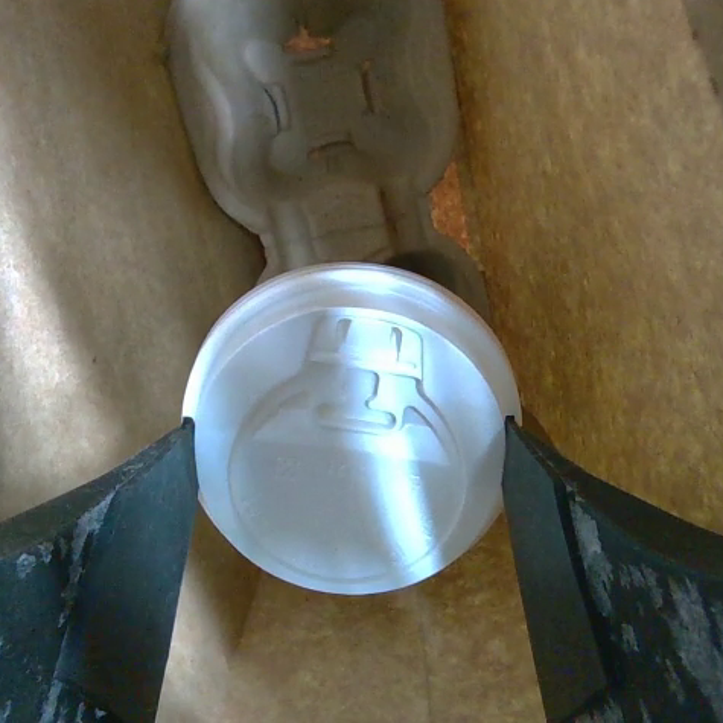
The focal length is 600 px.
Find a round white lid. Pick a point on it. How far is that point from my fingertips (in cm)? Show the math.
Where the fingertips would meet: at (350, 440), depth ≈ 14.9 cm
Round white lid: at (349, 391), depth ≈ 14.3 cm
Ahead = object depth − fingertip depth = 14.3 − 14.9 = -0.6 cm
Right of the fingertips ≈ 0.0 cm
Down from the fingertips ≈ -1.2 cm
Total distance = √(ahead² + right² + down²) = √((-0.6)² + 0.0² + (-1.2)²) = 1.3 cm
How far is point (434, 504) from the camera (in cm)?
14.7
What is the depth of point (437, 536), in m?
0.15
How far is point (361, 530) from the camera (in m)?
0.15
